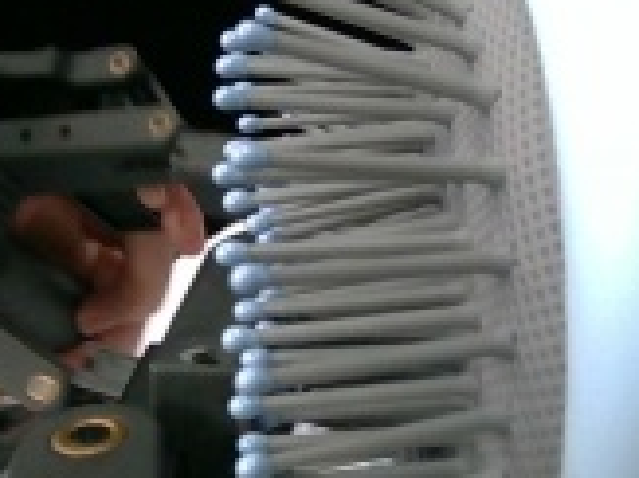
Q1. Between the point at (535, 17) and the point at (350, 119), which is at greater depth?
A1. point at (350, 119)

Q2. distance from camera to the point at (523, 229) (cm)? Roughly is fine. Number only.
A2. 7

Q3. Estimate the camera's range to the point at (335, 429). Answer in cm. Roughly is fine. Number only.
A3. 8

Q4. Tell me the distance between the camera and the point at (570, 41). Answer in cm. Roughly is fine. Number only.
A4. 6

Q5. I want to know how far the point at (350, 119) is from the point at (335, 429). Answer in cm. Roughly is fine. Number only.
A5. 3

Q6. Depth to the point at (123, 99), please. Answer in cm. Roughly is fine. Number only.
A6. 21

